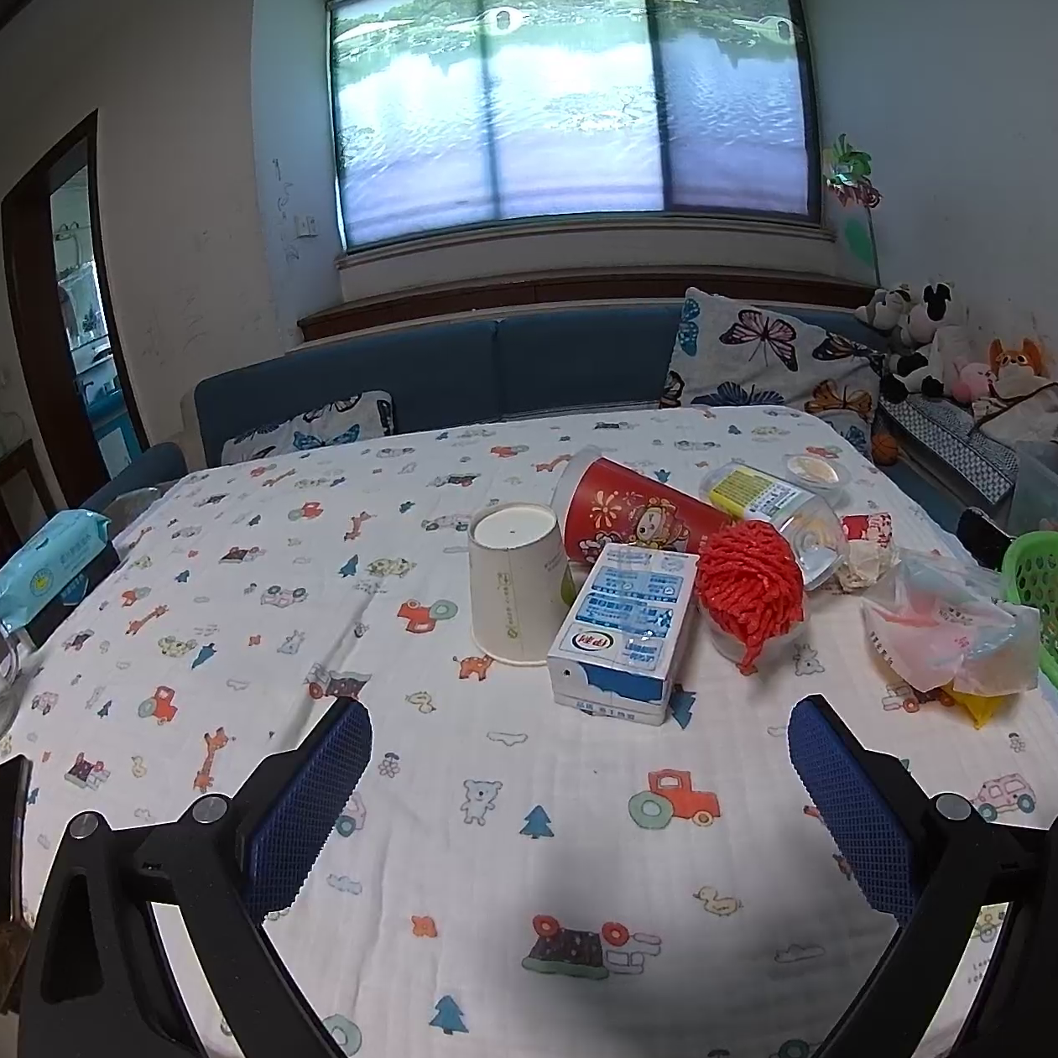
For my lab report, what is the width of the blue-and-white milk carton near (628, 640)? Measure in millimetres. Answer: Approx. 66 mm
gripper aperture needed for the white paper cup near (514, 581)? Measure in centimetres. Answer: Approx. 5.4 cm
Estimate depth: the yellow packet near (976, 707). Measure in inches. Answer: Approx. 9.0 in
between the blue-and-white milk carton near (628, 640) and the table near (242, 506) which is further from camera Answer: The table
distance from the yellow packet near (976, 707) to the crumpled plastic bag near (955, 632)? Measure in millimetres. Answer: Approx. 56 mm
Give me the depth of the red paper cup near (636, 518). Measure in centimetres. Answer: Approx. 33.5 cm
